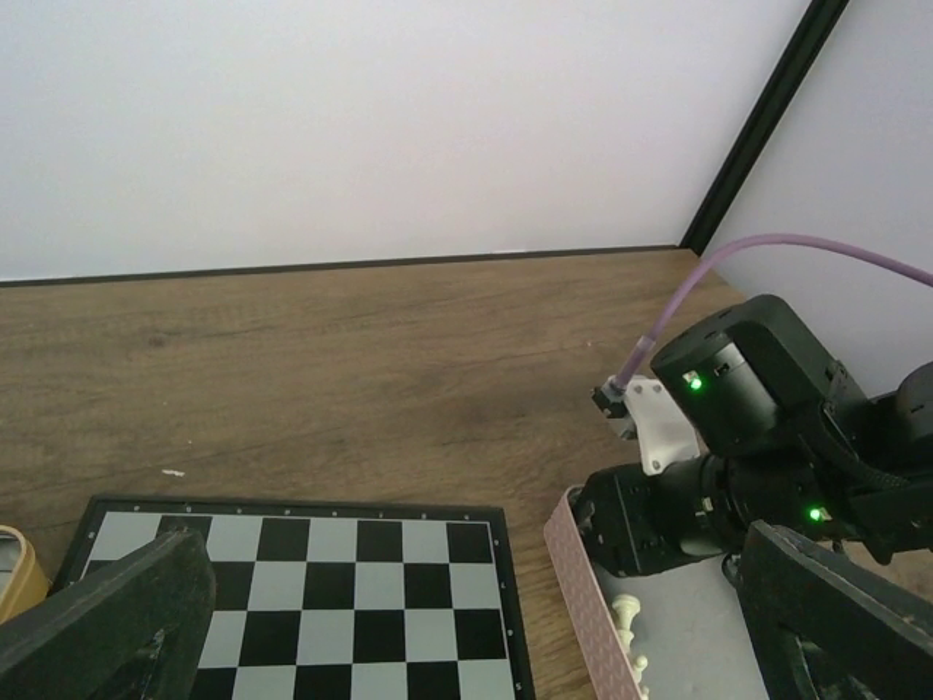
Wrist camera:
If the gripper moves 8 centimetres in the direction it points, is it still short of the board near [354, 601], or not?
Yes.

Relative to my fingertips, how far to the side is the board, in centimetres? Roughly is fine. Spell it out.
Left by seven centimetres.

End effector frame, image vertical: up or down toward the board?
Down.

